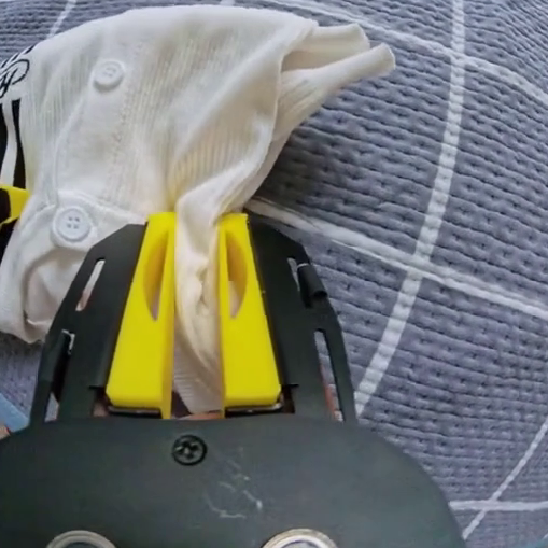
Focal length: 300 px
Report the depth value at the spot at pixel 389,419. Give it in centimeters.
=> 17.8
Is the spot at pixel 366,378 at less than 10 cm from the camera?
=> No.
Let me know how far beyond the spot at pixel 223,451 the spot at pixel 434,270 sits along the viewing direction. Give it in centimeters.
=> 12.1
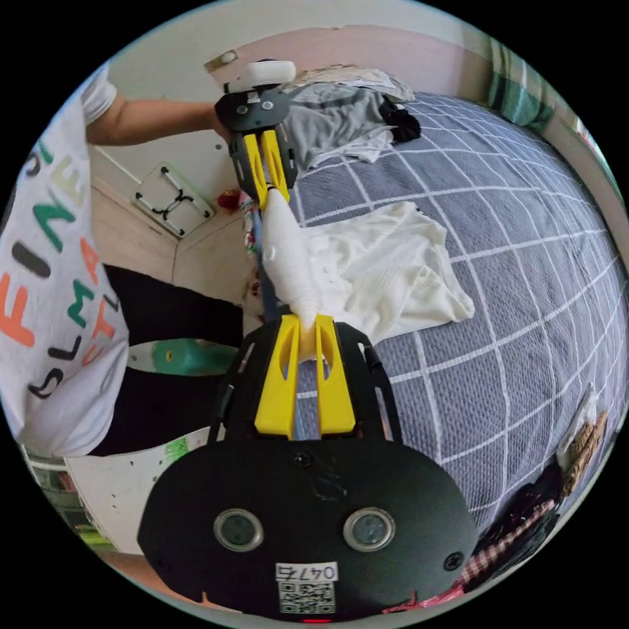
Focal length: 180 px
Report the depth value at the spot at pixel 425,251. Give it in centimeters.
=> 28.9
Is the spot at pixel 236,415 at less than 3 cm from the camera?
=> No.
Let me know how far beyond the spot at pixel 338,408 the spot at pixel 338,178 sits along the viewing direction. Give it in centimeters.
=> 31.0
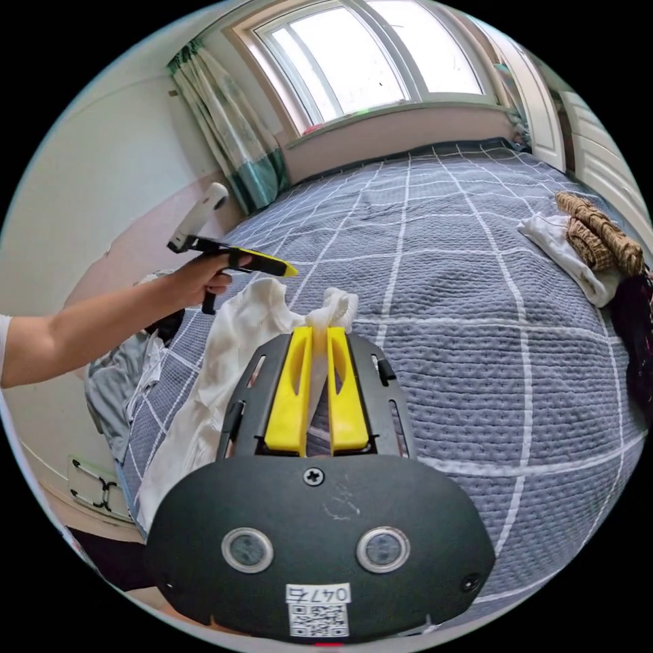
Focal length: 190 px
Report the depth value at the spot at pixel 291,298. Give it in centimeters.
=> 35.2
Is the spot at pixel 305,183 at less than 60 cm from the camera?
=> No.
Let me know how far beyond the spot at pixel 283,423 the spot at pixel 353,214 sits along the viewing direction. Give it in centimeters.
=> 44.3
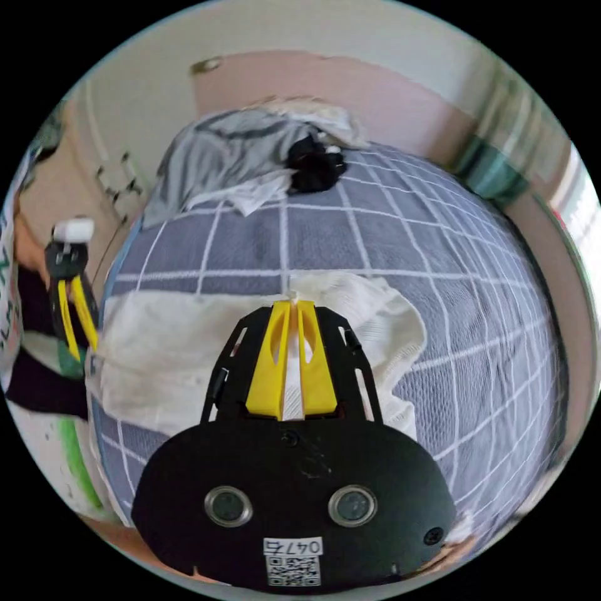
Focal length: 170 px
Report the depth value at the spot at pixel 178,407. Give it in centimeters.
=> 18.2
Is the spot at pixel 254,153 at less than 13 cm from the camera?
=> No.
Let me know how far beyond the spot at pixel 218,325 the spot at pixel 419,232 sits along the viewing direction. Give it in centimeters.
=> 13.0
